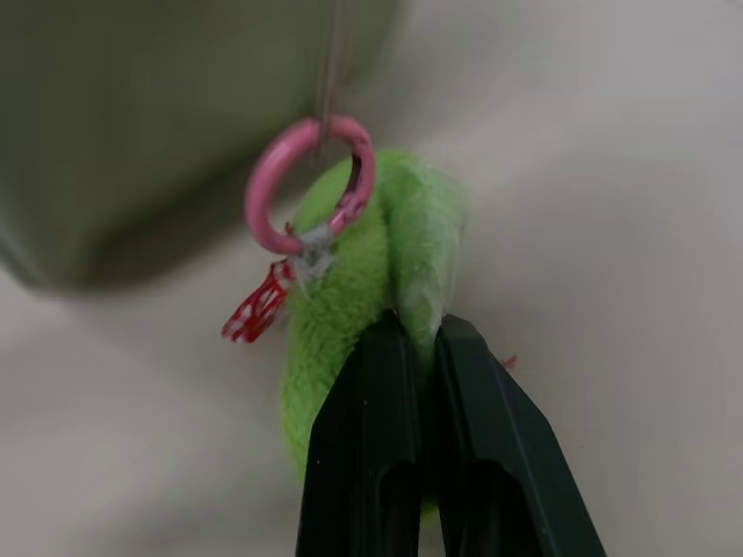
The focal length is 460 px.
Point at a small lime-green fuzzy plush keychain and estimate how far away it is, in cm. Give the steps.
Location: (392, 258)
Opposite edges: (283, 429), (441, 173)
Apparent span = √((441 - 283)² + (429 - 173)²) = 301 px
Actual span ≈ 5.9 cm
Distance from the camera = focal length × actual span / apparent span = 460 × 5.9 / 301 = 9.0 cm
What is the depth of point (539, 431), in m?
0.064
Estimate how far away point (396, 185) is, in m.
0.094
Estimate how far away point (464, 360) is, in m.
0.071
